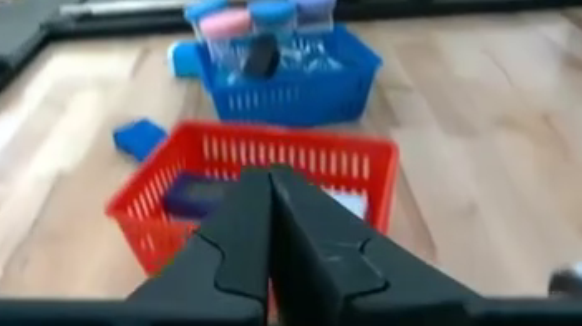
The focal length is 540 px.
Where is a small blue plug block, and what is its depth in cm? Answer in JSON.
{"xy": [138, 136], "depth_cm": 46.9}
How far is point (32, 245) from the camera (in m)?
0.371
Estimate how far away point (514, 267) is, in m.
0.311
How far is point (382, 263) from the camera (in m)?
0.064
